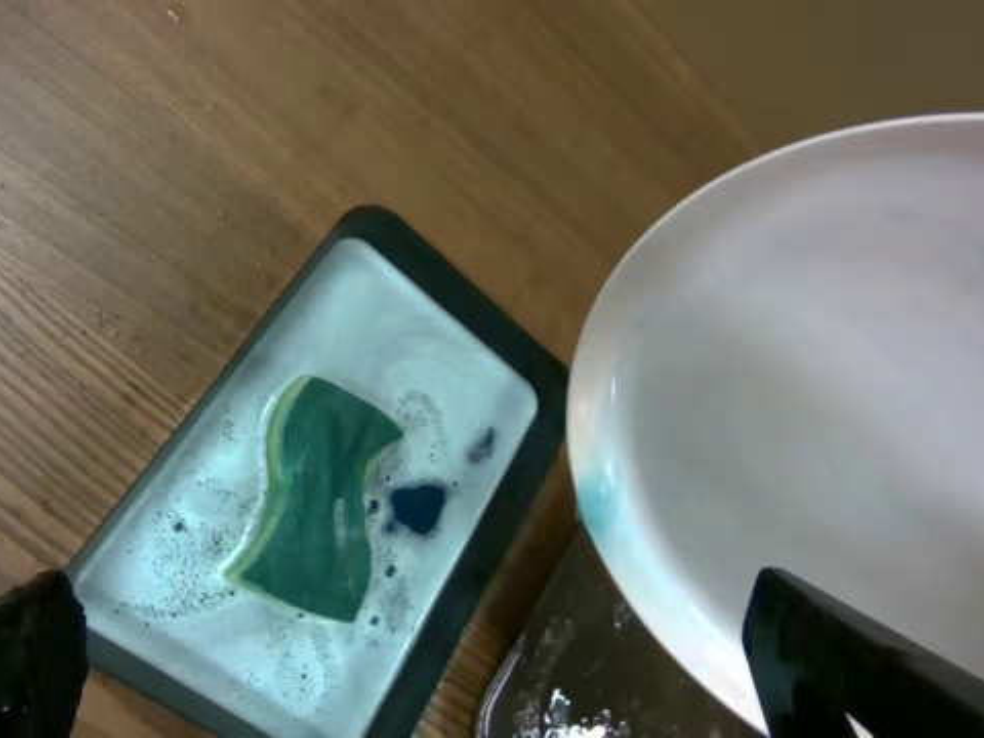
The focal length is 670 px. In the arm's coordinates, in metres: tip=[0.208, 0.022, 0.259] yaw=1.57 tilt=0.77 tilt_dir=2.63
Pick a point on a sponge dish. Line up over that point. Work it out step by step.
Sponge dish: pixel (169, 554)
Spot straight below the gripper: (179, 532)
Gap right in the image ≈ -0.004 m
Gap up in the image ≈ -0.011 m
Image right, in the arm's axes = (cos(yaw), sin(yaw)) = (cos(1.57), sin(1.57)) = (0.001, 1.000)
Image up, in the arm's axes = (-sin(yaw), cos(yaw)) = (-1.000, 0.001)
Move = gap right * image right + gap up * image up = -0.004 * (0.001, 1.000) + (-0.011) * (-1.000, 0.001) = (0.011, -0.004) m
Target = tip + move = (0.208, 0.022) + (0.011, -0.004) = (0.219, 0.018) m
Length of the move = sqrt(0.011^2 + (-0.004)^2) = 0.012 m
Lined up already (within 0.02 m)? 0.012 < 0.02, so yes
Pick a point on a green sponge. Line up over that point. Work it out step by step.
Green sponge: pixel (312, 493)
Spot straight below the gripper: (179, 532)
Gap right in the image ≈ 0.067 m
Gap up in the image ≈ 0.020 m
Image right, in the arm's axes = (cos(yaw), sin(yaw)) = (cos(1.57), sin(1.57)) = (0.001, 1.000)
Image up, in the arm's axes = (-sin(yaw), cos(yaw)) = (-1.000, 0.001)
Move = gap right * image right + gap up * image up = 0.067 * (0.001, 1.000) + 0.020 * (-1.000, 0.001) = (-0.020, 0.067) m
Target = tip + move = (0.208, 0.022) + (-0.020, 0.067) = (0.188, 0.089) m
Length of the move = sqrt((-0.020)^2 + 0.067^2) = 0.070 m
Lined up already (within 0.02 m)? 0.070 >= 0.02, so no
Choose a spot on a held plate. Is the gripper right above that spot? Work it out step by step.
Held plate: pixel (868, 390)
Spot straight below the gripper: (179, 532)
Gap right in the image ≈ 0.155 m
Gap up in the image ≈ 0.046 m
Image right, in the arm's axes = (cos(yaw), sin(yaw)) = (cos(1.57), sin(1.57)) = (0.001, 1.000)
Image up, in the arm's axes = (-sin(yaw), cos(yaw)) = (-1.000, 0.001)
Move = gap right * image right + gap up * image up = 0.155 * (0.001, 1.000) + 0.046 * (-1.000, 0.001) = (-0.046, 0.155) m
Target = tip + move = (0.208, 0.022) + (-0.046, 0.155) = (0.162, 0.177) m
Length of the move = sqrt((-0.046)^2 + 0.155^2) = 0.162 m
Lined up (within 0.02 m)? 0.162 >= 0.02, so no
